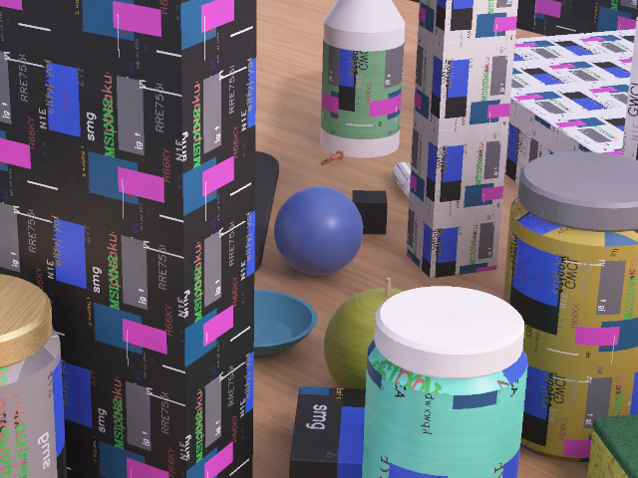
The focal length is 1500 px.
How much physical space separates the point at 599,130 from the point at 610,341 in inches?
13.64

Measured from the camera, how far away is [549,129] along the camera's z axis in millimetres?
1056

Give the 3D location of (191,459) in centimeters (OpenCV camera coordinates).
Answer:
(-5.6, 9.7, 65.5)

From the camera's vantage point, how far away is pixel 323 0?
1.60 m

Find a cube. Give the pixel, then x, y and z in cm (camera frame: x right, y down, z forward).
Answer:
(372,210), at (3.6, -1.9, 101.2)

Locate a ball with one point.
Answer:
(318,230)

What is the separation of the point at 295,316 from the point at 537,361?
7.45 inches

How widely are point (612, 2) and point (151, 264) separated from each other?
7.470ft

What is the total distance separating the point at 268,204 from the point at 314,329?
0.17m

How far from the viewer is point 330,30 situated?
1131 mm

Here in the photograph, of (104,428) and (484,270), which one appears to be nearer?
(104,428)

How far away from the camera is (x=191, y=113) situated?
59.4 cm

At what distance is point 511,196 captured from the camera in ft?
3.58

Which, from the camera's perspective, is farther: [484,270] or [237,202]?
[484,270]

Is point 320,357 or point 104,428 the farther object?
point 320,357

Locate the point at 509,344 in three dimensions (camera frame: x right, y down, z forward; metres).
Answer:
(0.082, 0.045, 0.643)

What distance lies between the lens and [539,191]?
2.339 ft

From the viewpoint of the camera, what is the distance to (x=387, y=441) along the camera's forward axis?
660 mm

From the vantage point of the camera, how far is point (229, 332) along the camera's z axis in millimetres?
660
